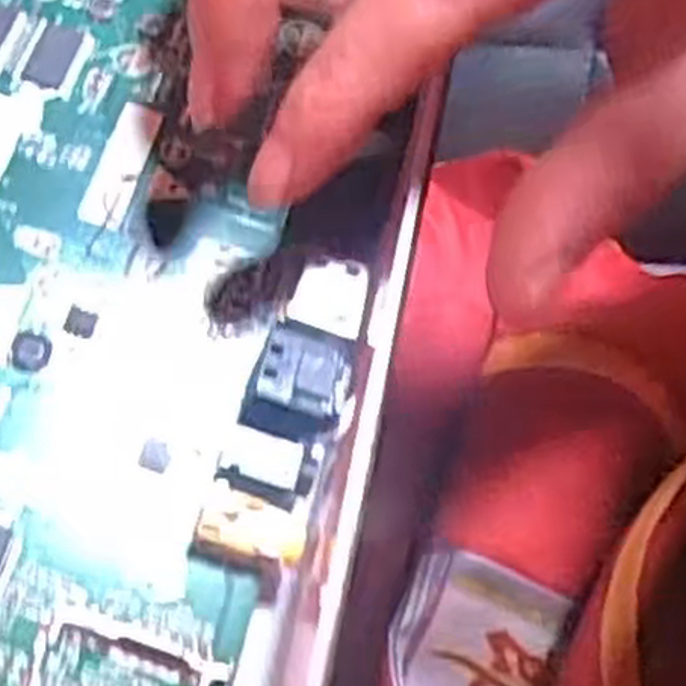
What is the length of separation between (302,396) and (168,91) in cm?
6.4

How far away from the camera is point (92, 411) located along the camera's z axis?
0.166 m

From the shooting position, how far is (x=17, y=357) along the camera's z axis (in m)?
0.164

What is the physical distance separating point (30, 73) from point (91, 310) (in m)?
0.047

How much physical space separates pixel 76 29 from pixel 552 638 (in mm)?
230

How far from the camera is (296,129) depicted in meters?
0.153

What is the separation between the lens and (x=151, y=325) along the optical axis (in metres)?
0.173

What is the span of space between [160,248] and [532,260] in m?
0.059

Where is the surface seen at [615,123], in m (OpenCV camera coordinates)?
(0.040, -0.033, 0.166)

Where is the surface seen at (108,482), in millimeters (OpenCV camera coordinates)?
(-34, 20, 163)

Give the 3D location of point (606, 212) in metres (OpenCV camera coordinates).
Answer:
(0.037, -0.019, 0.163)

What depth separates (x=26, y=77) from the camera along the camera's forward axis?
0.185 meters

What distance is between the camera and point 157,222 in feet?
0.596

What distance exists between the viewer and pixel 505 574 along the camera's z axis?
332mm

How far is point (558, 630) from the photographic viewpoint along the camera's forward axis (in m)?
0.341

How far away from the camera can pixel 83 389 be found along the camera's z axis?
0.166 m
